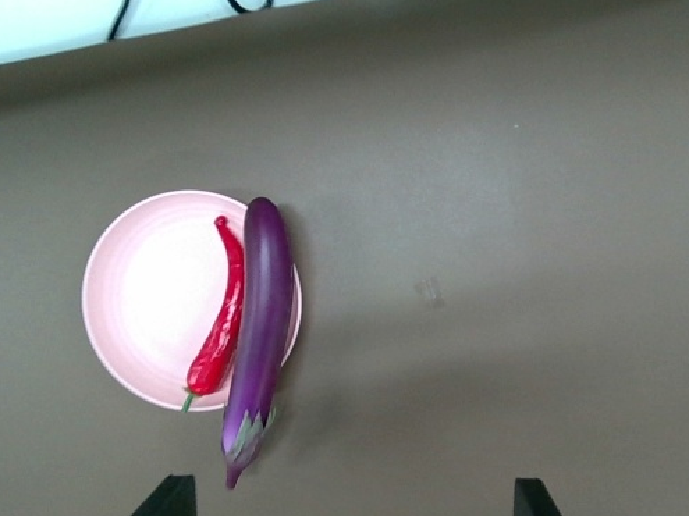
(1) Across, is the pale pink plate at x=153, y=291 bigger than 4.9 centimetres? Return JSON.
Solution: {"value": true}
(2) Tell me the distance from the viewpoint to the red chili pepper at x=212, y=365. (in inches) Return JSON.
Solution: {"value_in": 18.6}
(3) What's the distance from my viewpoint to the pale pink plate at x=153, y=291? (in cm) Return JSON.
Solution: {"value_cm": 49.7}
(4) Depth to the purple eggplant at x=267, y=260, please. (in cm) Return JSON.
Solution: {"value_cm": 43.6}
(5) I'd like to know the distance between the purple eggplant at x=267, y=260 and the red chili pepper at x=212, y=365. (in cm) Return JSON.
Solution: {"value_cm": 11.2}
